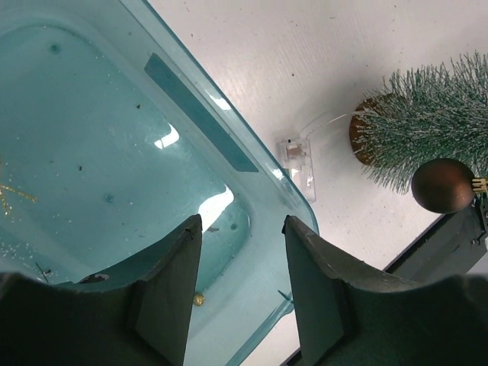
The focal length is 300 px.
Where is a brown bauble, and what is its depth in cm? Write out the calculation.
Location: (443, 181)
Edge pixels: (443, 158), (443, 213)
Apparent size = 213 - 158 = 55 px
Actual size ≈ 4.5 cm
Depth = focal length × actual size / apparent size = 300 × 4.5 / 55 = 24.5 cm
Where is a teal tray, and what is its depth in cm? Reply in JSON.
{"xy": [127, 144], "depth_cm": 27.9}
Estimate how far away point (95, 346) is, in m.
0.053
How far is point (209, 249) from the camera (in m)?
0.335
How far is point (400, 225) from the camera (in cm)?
45.4
